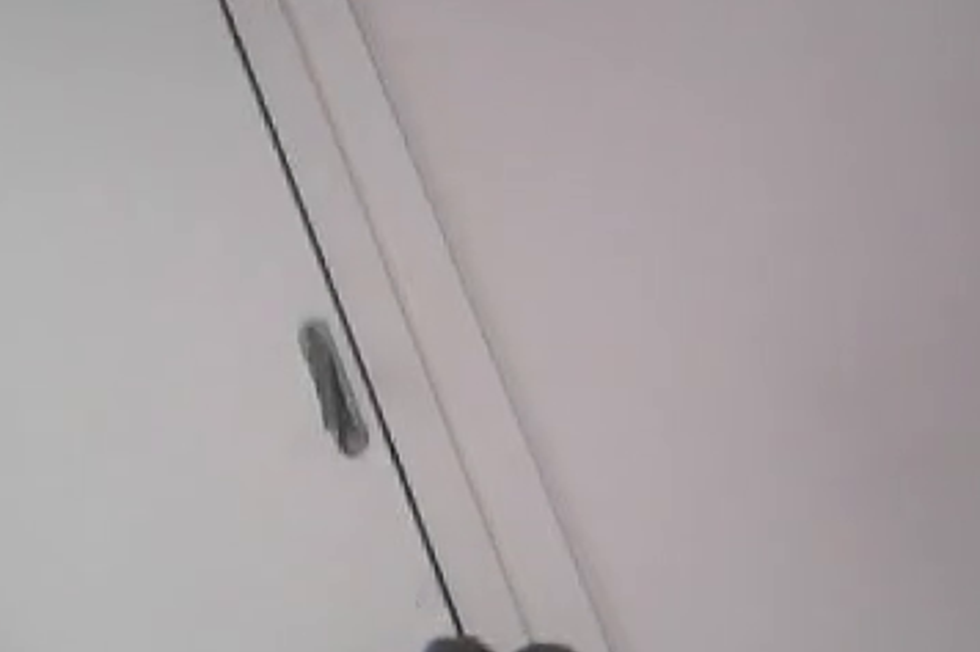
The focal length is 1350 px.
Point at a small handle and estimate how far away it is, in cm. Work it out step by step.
Position in the image: (334, 392)
Edges: (306, 324), (358, 455)
Apparent span = sqrt((358 - 306)^2 + (455 - 324)^2) = 141 px
Real span ≈ 14.7 cm
Distance = focal length * real span / apparent span = 1350 * 14.7 / 141 = 140.7 cm
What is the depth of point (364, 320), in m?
1.396
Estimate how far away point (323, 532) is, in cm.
137.8
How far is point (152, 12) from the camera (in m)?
1.516
